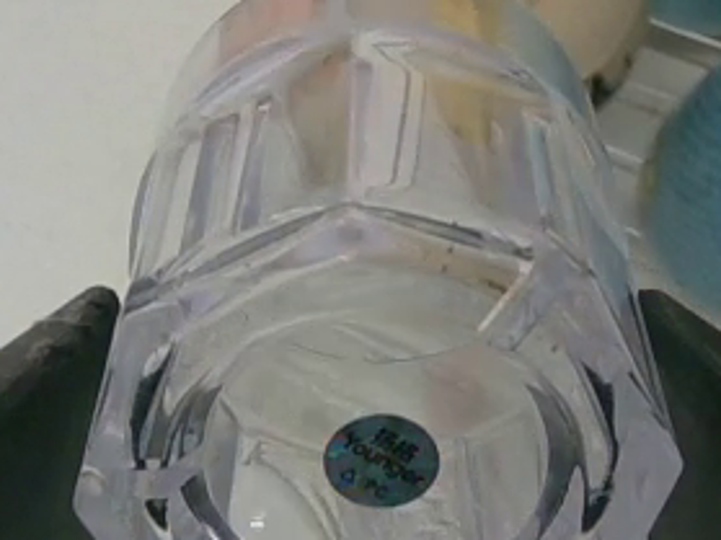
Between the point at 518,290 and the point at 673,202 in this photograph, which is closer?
the point at 518,290

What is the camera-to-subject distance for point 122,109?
0.45 metres

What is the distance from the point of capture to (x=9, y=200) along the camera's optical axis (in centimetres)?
45.2

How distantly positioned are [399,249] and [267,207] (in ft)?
0.05

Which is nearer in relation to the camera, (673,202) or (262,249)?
(262,249)

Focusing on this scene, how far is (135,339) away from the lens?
115 mm

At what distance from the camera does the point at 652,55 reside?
41.2 cm

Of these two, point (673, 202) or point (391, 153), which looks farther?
point (673, 202)

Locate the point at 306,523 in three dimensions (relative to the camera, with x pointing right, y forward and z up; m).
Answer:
(-0.007, 0.126, -0.031)

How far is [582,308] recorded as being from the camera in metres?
0.11

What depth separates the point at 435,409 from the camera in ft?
0.39

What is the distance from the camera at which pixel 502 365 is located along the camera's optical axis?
0.11 metres

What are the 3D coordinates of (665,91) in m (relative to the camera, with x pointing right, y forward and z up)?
(0.126, 0.408, 0.074)

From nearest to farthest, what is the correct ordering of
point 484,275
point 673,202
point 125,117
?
point 484,275 < point 673,202 < point 125,117

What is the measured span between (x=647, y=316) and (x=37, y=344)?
78mm

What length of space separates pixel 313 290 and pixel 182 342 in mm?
17

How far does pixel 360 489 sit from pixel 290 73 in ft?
0.17

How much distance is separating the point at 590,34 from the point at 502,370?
20.4 cm

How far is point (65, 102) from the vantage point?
45.5 centimetres

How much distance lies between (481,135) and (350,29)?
0.03 m

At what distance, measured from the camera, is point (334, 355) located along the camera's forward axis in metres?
0.12

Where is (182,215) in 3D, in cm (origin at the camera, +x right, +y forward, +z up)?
(-2.1, 12.1, 0.7)

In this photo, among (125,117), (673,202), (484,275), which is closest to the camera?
(484,275)
